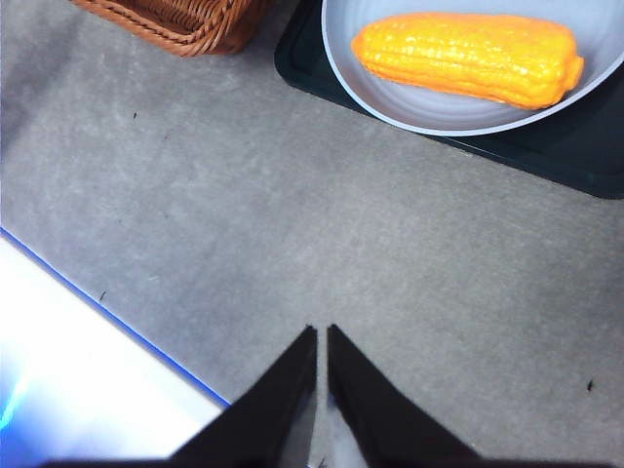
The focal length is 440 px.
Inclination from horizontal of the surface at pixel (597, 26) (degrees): 24
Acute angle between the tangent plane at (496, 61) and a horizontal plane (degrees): 24
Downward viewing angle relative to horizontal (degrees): 66
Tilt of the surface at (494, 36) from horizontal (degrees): 5
